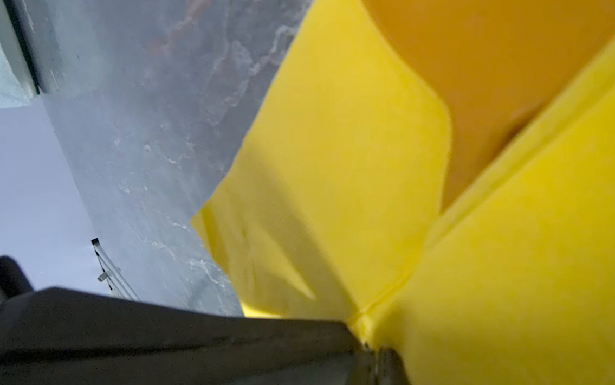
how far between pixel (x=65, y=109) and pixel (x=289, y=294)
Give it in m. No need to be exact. 0.35 metres or so.
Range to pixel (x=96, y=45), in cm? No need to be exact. I'd estimate 22 centimetres.
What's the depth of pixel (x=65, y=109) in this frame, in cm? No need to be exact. I'd estimate 39 centimetres.
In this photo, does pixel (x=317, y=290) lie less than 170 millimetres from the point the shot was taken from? Yes
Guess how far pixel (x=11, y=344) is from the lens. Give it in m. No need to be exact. That's 0.09 metres.
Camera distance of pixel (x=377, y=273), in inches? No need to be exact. Looks like 4 inches.
